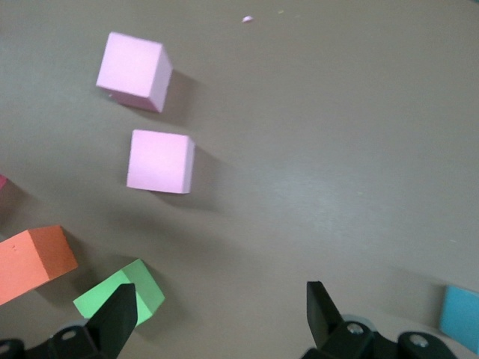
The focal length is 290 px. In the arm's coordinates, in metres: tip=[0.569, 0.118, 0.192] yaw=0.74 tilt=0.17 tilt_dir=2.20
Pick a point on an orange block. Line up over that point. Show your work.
Orange block: pixel (35, 256)
Going straight down, the gripper lands at: (228, 237)
Error right in the picture ≈ -0.203 m
Error up in the picture ≈ -0.009 m
Picture right, in the arm's axes = (cos(yaw), sin(yaw)) = (cos(0.74), sin(0.74)) = (0.738, 0.674)
Picture up, in the arm's axes = (-sin(yaw), cos(yaw)) = (-0.674, 0.738)
Move = error right × picture right + error up × picture up = -0.203 × (0.738, 0.674) + (-0.009) × (-0.674, 0.738) = (-0.144, -0.143) m
Goal = tip + move = (0.569, 0.118) + (-0.144, -0.143) = (0.425, -0.025) m
Length of the move = √((-0.144)² + (-0.143)²) = 0.203 m
Lined up already (within 0.02 m)? 0.203 ≥ 0.02, so no
